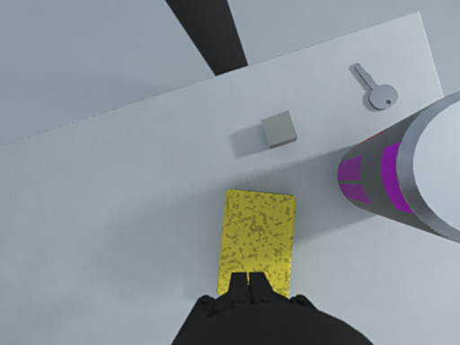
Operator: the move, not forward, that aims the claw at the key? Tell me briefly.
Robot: 12.6 cm right and 13.2 cm up, then it's aligned.
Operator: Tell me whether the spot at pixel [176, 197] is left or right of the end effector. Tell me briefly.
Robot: Pretty sure it's left.
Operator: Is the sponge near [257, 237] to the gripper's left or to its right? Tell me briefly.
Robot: That's right.
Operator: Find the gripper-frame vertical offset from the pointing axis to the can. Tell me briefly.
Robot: Moving 6.4 cm up aligns it.
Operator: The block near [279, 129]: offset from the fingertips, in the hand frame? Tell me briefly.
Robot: Go 3.7 cm right, 9.7 cm up and 8.6 cm forward.
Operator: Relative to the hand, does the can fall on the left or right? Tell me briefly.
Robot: Easy: right.
